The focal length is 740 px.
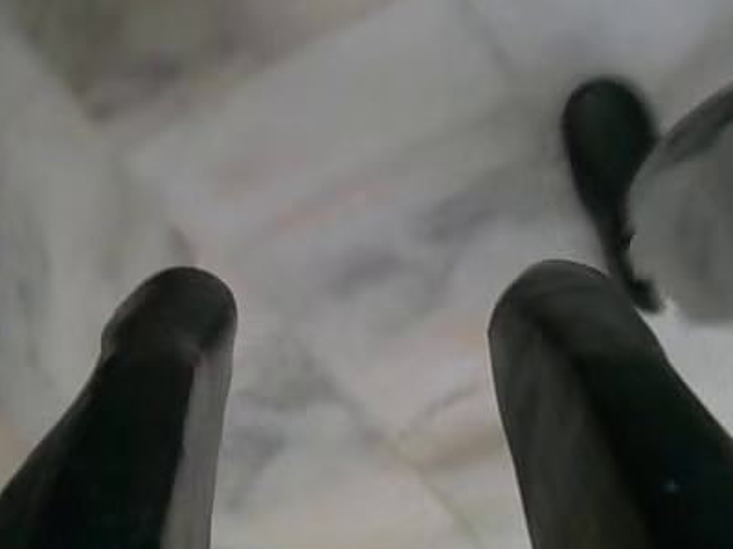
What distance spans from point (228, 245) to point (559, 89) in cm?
30.1

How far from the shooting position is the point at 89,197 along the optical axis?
2.089ft

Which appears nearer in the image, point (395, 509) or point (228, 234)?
point (228, 234)

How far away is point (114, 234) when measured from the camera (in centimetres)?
64.5

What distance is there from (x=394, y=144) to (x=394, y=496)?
1.107 feet

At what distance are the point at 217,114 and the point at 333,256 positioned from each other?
0.15 meters

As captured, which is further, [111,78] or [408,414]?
[408,414]

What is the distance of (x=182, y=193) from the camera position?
0.63 metres

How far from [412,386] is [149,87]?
1.142 ft

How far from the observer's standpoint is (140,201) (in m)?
0.63

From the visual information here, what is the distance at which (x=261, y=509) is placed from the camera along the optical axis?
0.73 metres

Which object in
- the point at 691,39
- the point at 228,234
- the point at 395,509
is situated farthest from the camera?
the point at 395,509

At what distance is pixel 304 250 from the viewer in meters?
0.64

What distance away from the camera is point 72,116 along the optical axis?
2.021 ft

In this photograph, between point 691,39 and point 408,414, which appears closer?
point 691,39

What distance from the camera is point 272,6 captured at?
1.895 feet

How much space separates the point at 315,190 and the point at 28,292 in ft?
0.98

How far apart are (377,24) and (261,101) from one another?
111mm

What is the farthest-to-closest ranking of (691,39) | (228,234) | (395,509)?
(395,509) → (228,234) → (691,39)

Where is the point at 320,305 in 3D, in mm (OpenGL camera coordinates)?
(-42, -29, -652)

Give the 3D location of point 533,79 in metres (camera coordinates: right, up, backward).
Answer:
(0.129, 0.151, -0.584)

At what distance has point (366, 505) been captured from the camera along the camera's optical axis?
71.4 centimetres

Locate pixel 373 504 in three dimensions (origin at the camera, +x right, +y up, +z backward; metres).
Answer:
(0.006, -0.224, -0.712)
